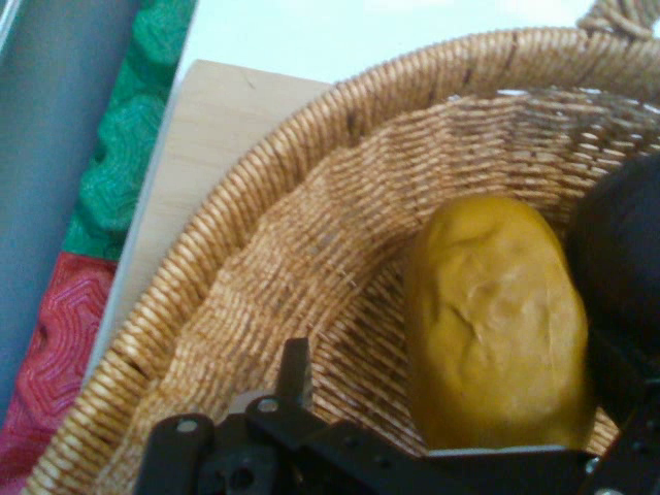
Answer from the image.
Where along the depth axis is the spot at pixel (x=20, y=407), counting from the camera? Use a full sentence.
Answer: Looking through the camera, the spot at pixel (x=20, y=407) is about 18.7 in away.
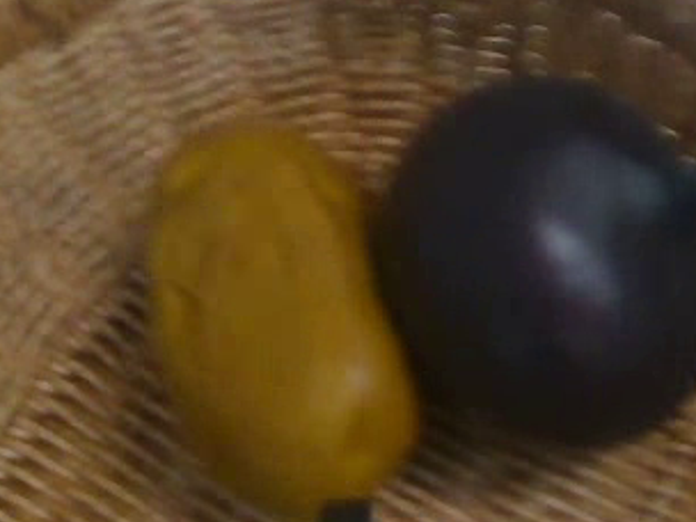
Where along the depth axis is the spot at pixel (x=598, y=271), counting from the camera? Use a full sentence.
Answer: Looking through the camera, the spot at pixel (x=598, y=271) is about 10.6 in away.
